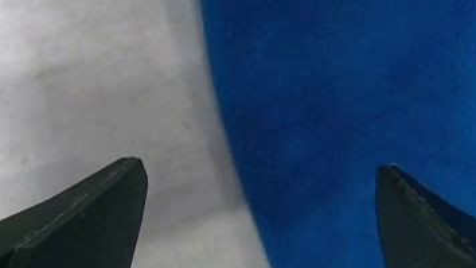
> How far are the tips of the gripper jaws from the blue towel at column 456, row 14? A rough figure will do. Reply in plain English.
That's about 4 in.
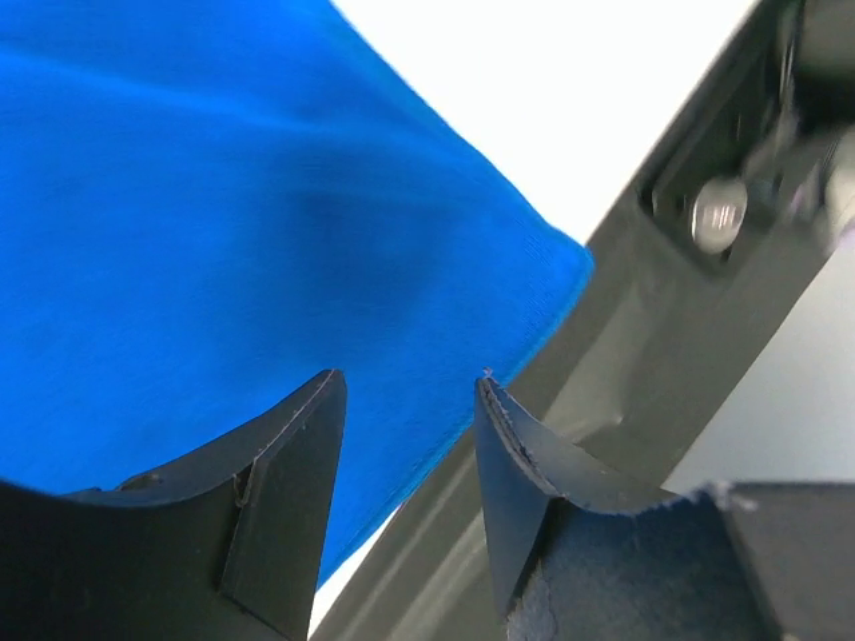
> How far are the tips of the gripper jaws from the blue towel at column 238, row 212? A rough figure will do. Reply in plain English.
That's about 3 in.
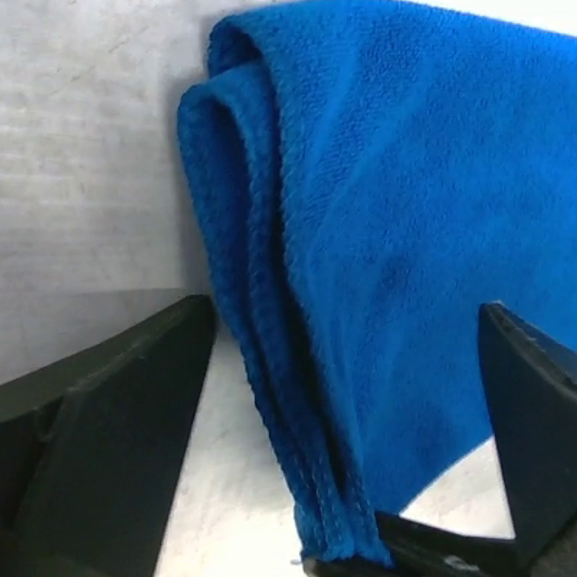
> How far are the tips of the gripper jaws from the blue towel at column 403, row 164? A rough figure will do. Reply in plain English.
That's about 2 in.
